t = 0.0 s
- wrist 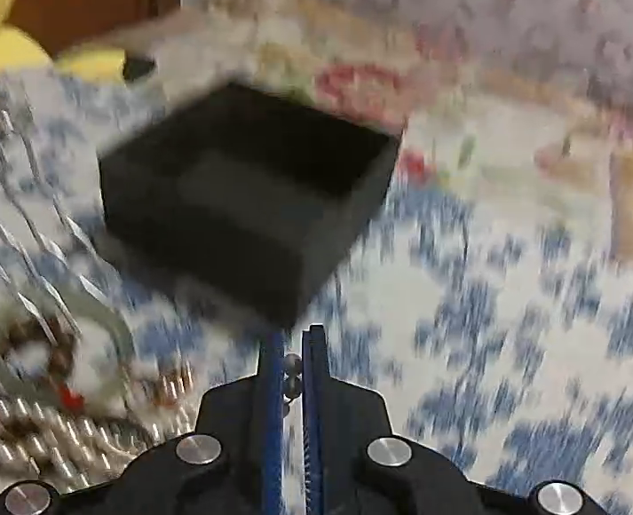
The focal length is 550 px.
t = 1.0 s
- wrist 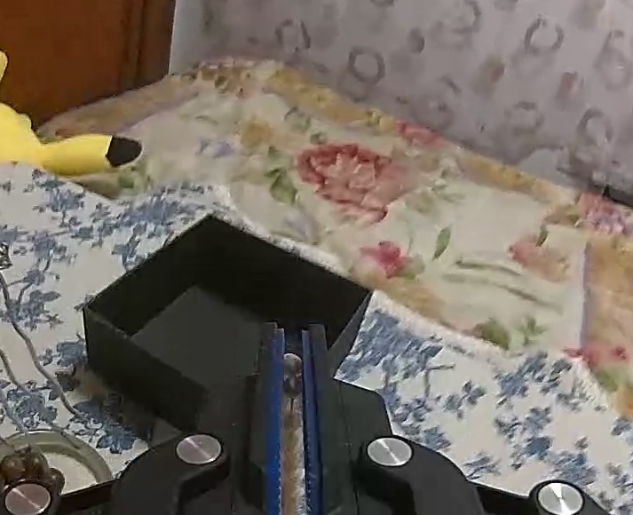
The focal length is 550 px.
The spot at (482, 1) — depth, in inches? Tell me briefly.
70.9 in, roughly.
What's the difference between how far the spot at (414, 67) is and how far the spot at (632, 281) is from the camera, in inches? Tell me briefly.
Just about 38.2 in.
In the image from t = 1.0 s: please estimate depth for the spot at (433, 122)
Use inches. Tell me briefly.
Estimated at 83.4 in.
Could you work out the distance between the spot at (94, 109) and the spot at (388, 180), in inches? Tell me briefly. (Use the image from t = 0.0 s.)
My estimate is 9.8 in.
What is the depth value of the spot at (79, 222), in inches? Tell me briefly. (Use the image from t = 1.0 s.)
Its depth is about 17.1 in.
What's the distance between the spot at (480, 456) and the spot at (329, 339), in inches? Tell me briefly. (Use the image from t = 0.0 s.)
It's about 3.8 in.
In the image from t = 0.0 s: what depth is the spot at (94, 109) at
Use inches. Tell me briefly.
It's 16.1 in away.
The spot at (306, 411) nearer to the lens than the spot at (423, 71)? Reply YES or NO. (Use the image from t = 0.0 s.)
YES
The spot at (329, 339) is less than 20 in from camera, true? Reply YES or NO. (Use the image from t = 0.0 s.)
YES
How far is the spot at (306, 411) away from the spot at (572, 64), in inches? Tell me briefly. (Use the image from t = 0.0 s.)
About 84.8 in.
